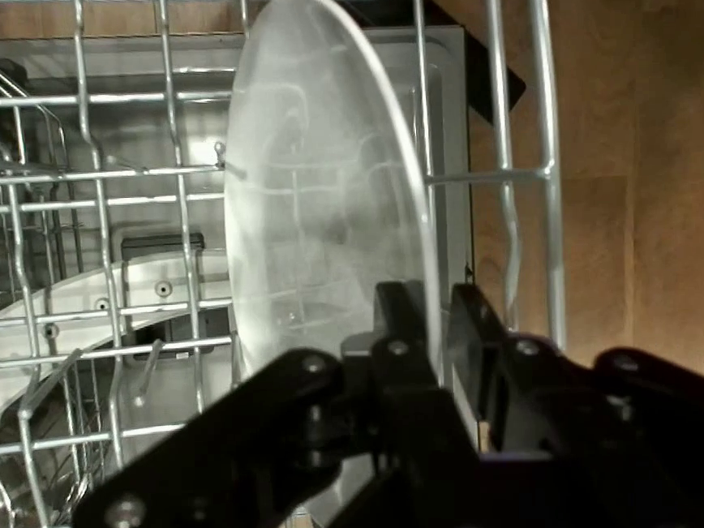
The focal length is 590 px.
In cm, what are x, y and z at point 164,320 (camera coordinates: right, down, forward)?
(-11.0, 3.3, 34.5)

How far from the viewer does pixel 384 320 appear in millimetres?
150

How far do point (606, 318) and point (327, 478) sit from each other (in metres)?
0.986

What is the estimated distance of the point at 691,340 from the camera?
1.050 m

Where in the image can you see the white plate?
(325, 178)

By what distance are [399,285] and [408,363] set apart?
0.046 m

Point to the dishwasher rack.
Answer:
(547, 135)

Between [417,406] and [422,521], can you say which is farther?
[417,406]

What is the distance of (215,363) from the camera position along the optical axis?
338 millimetres

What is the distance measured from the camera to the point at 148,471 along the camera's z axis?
0.089 meters

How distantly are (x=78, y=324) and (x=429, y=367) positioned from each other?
260mm

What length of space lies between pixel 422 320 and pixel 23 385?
258 millimetres

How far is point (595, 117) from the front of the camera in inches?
38.22

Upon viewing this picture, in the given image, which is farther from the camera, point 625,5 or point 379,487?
point 625,5

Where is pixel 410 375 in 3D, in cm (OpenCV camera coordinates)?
(1.2, 2.2, 11.8)

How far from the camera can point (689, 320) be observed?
3.428ft

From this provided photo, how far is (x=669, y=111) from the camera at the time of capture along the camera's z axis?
0.998 meters

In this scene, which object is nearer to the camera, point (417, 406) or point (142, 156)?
point (417, 406)

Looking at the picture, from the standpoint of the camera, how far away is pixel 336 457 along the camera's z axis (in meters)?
0.122
